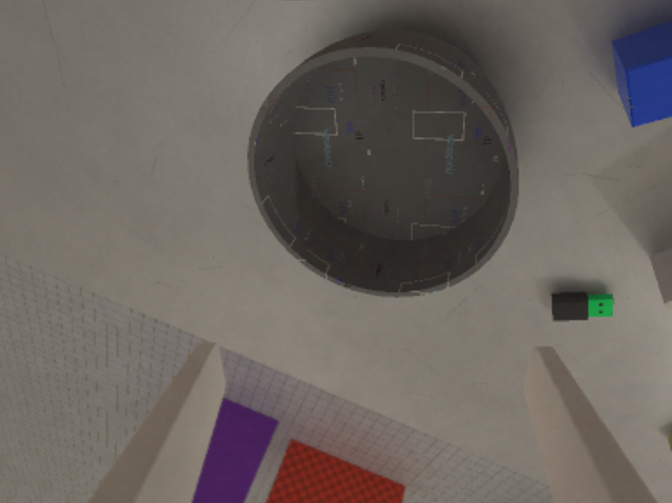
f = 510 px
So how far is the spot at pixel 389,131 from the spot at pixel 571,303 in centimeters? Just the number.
13.0
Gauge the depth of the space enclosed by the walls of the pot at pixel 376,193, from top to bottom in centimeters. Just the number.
3.8
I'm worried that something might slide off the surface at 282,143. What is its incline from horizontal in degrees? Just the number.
82
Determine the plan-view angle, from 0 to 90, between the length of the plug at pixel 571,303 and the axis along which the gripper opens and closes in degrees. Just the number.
15
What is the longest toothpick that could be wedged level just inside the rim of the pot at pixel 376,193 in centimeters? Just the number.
10.5
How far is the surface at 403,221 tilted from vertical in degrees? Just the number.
90
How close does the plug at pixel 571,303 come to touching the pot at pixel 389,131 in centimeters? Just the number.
6.1
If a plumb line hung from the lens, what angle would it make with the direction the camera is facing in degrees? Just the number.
40
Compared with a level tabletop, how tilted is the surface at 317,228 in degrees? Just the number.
84
